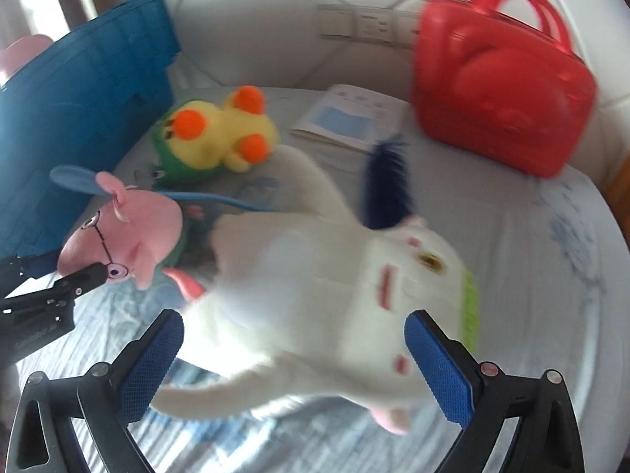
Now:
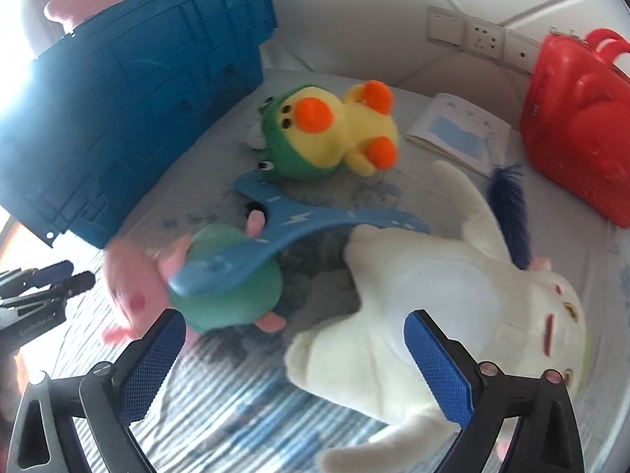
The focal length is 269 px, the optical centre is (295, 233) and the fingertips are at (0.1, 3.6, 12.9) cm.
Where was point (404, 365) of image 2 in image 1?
[233, 325]
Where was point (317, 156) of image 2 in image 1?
[196, 159]
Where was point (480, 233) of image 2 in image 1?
[319, 203]
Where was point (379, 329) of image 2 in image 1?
[218, 301]
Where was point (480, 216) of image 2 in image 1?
[313, 184]
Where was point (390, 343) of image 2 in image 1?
[224, 310]
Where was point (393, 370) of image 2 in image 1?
[226, 331]
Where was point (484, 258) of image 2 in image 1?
[320, 224]
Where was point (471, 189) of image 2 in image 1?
[309, 166]
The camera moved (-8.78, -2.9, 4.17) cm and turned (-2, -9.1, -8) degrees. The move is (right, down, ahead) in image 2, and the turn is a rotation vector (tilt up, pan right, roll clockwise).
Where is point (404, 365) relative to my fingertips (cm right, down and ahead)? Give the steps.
Match in image 1: (233, 325)
Lens distortion: too large to triangulate
Depth ≈ 13.7 cm
Right of the camera ≈ 6.6 cm
Down from the camera ≈ 7.8 cm
Offset = (right, down, depth) - fingertips = (6.6, 7.8, 13.7) - (0.1, 3.6, 12.9) = (6.5, 4.2, 0.8) cm
Between the fingers? no
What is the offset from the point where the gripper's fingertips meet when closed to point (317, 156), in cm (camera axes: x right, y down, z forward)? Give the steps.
Match in image 1: (196, 159)
Lens distortion: too large to triangulate
Depth ≈ 29.9 cm
Right of the camera ≈ 2.6 cm
Down from the camera ≈ -8.9 cm
Offset = (right, down, depth) - fingertips = (2.6, -8.9, 29.9) - (0.1, 3.6, 12.9) = (2.5, -12.5, 17.0) cm
Between the fingers? no
